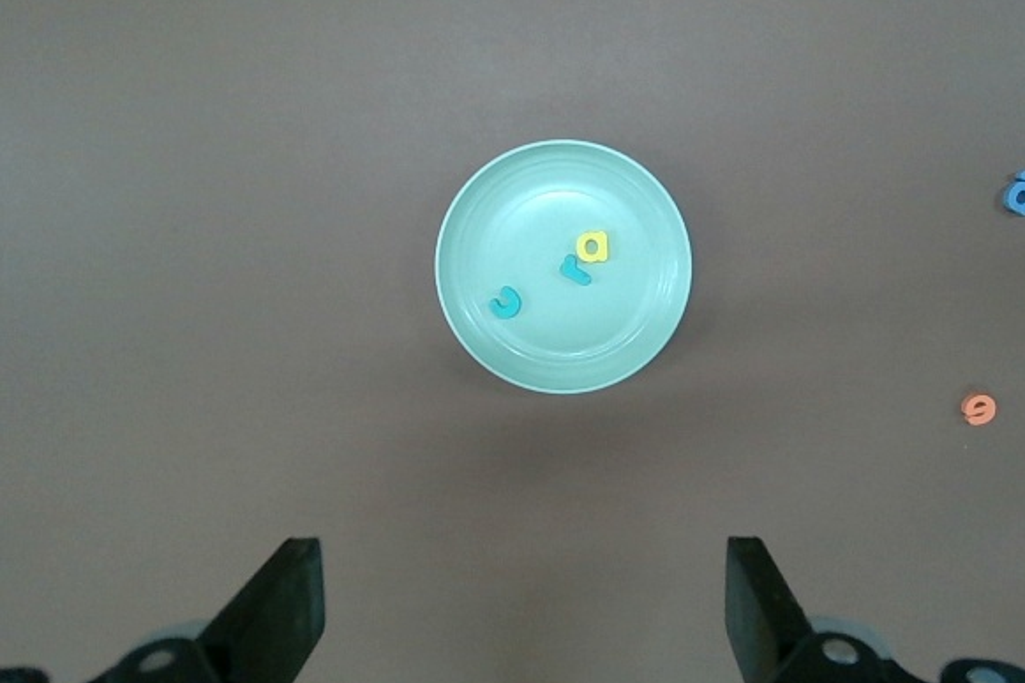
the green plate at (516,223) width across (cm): 19.6
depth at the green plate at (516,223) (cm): 53.9
